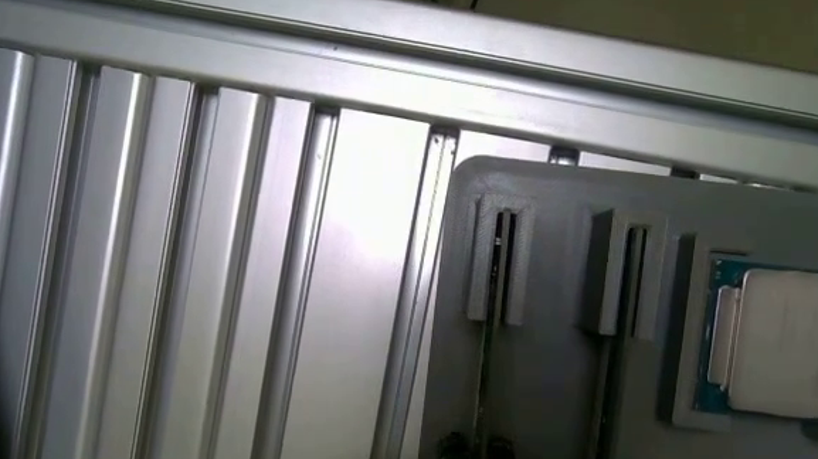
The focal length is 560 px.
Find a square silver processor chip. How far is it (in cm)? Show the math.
Location: (794, 340)
Opposite edges: (788, 415), (803, 273)
Apparent span = √((803 − 788)² + (415 − 273)²) = 143 px
True span ≈ 4.1 cm
Distance = focal length × true span ÷ apparent span = 560 × 4.1 ÷ 143 = 16.1 cm
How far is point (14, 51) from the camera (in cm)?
18.2
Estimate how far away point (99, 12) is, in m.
0.185
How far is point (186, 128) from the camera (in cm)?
18.3
